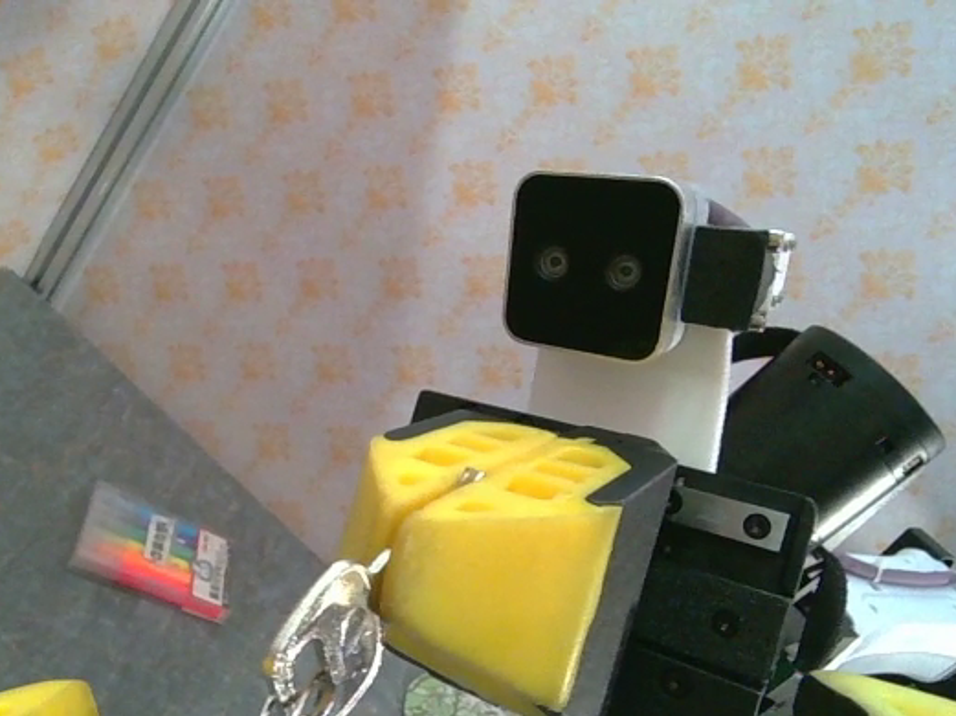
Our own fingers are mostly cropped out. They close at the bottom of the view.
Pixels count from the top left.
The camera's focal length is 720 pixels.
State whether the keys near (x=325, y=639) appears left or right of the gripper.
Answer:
Left
